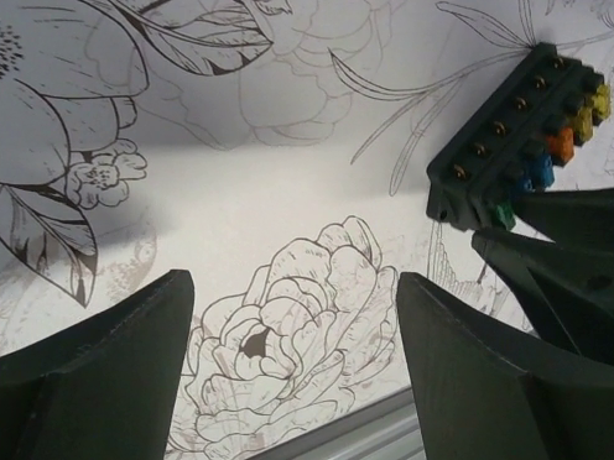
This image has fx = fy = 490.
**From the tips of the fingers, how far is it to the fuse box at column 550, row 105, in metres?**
Approx. 0.168 m.

